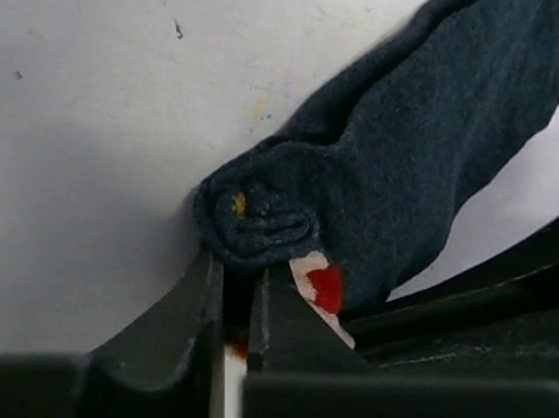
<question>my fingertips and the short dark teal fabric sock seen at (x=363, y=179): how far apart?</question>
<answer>Around 39 mm</answer>
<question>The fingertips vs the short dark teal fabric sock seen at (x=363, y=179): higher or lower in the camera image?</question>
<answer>Lower</answer>
